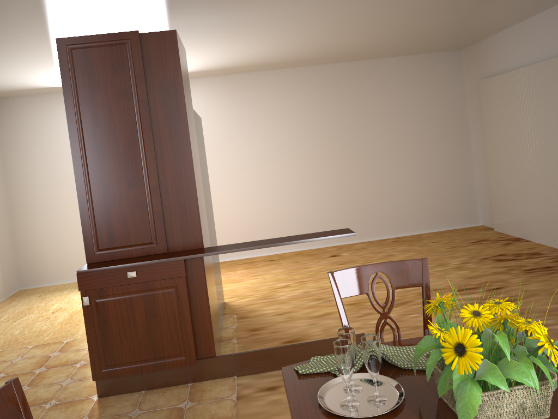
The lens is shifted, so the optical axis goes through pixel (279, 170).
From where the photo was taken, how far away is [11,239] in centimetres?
616

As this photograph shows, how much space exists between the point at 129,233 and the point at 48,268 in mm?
3931

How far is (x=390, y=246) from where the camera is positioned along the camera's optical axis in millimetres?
6103

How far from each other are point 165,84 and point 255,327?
2.01 metres

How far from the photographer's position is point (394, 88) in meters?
6.59

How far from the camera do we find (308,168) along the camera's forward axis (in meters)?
6.51

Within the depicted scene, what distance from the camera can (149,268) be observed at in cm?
287

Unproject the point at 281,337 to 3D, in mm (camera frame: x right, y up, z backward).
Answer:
(22, -1225, -3536)

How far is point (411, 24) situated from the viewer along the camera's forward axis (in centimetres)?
480

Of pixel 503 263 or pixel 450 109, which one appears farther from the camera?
pixel 450 109

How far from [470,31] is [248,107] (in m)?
2.85

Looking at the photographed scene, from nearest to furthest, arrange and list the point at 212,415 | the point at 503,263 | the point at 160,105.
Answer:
the point at 212,415 < the point at 160,105 < the point at 503,263

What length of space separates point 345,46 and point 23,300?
472 centimetres

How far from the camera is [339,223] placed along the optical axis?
259 inches

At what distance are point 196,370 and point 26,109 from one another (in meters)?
4.66

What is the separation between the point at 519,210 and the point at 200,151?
12.9 feet

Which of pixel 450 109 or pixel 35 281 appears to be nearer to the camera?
pixel 35 281

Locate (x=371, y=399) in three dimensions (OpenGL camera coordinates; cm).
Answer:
(21, -52, -110)

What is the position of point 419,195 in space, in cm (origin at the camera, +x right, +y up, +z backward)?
(195, -34, -667)

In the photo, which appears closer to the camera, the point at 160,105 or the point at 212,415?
the point at 212,415

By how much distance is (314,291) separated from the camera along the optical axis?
4593mm

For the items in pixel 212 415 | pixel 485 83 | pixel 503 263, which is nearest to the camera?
pixel 212 415

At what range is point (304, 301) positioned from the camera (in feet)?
14.1
